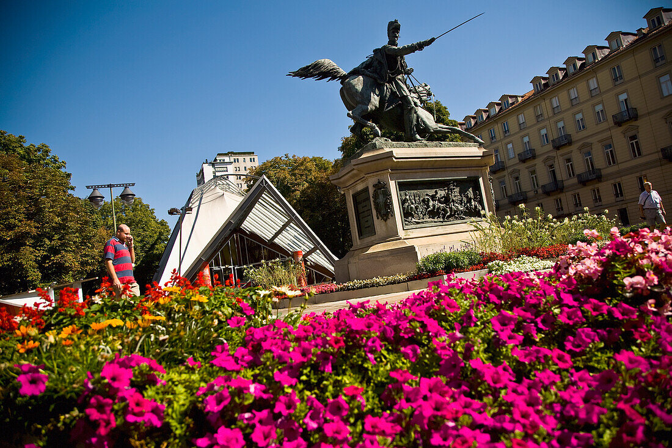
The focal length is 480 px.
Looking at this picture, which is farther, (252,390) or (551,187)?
(551,187)

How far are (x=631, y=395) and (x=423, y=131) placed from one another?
39.1ft

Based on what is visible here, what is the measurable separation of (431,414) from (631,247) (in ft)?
7.90

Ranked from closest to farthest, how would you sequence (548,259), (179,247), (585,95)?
(548,259) < (179,247) < (585,95)

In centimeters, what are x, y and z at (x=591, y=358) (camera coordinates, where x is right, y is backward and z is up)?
(143, -268, -75)

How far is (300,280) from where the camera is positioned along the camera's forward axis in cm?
1719

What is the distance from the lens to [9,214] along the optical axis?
28375 millimetres

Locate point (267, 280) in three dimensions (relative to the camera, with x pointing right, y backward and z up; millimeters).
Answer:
(-2229, -15523, -1823)

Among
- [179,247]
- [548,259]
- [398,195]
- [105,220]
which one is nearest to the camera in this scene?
[548,259]

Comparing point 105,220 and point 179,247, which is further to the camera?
point 105,220

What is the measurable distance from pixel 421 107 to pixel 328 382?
11.9 meters

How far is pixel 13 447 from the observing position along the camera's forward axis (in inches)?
103

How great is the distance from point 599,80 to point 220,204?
119 ft

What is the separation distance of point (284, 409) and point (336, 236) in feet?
124

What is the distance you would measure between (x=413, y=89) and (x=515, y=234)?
5119 mm

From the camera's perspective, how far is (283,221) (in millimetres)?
26703

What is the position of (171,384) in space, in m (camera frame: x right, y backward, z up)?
(-0.85, -2.48, -0.83)

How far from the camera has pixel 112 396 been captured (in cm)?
226

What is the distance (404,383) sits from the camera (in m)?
2.39

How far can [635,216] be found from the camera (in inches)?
1628

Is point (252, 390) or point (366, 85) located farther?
point (366, 85)

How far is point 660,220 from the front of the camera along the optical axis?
1234 cm

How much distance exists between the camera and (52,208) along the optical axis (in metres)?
31.2
